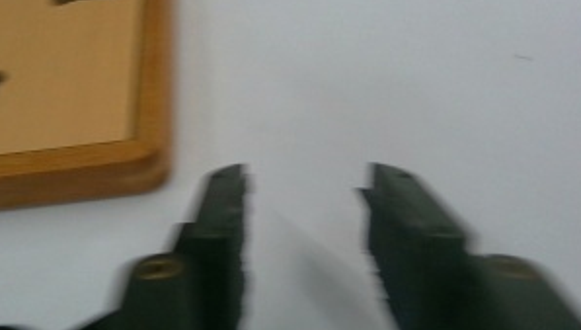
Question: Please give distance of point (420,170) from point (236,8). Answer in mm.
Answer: 114mm

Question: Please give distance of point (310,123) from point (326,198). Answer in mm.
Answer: 32mm

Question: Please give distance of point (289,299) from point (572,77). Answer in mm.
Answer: 147mm

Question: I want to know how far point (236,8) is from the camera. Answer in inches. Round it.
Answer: 8in

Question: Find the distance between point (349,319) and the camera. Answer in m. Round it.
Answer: 0.13m

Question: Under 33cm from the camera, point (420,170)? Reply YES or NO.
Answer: YES

